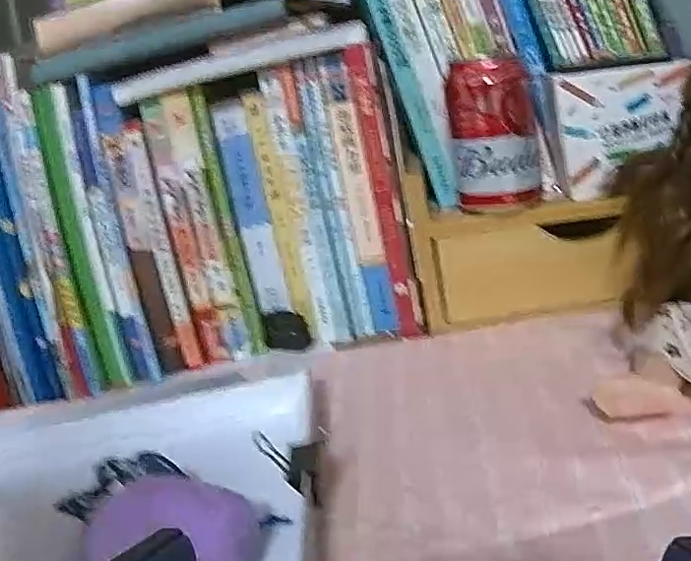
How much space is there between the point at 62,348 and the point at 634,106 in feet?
1.64

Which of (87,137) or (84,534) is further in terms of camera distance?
(87,137)

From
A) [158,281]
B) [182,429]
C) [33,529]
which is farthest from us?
[158,281]

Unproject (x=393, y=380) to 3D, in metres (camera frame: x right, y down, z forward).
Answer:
(0.033, 0.069, 0.504)

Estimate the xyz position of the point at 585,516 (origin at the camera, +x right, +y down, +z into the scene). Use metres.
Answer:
(0.110, 0.109, 0.315)

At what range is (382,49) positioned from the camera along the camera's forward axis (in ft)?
1.81

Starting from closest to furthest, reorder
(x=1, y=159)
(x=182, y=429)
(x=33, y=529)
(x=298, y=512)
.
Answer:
(x=33, y=529), (x=298, y=512), (x=182, y=429), (x=1, y=159)

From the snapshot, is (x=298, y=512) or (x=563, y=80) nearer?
(x=298, y=512)

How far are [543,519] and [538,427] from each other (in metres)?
0.09

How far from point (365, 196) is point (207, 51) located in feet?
0.57

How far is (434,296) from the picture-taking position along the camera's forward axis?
0.56 metres

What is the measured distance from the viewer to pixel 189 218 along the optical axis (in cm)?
59.4

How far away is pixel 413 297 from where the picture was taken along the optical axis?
56.7 centimetres

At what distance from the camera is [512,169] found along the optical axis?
1.703 feet

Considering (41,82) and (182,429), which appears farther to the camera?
(41,82)

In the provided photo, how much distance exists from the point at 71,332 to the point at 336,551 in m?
0.36

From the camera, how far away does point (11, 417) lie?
1.850 feet

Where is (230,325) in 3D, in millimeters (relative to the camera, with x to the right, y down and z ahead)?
(-97, 37, 617)

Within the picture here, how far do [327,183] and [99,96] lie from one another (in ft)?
0.65

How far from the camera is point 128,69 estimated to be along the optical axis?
559 millimetres

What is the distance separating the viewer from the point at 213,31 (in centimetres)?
54.5

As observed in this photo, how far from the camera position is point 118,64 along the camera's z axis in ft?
1.82

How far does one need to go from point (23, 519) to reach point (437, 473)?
213 mm
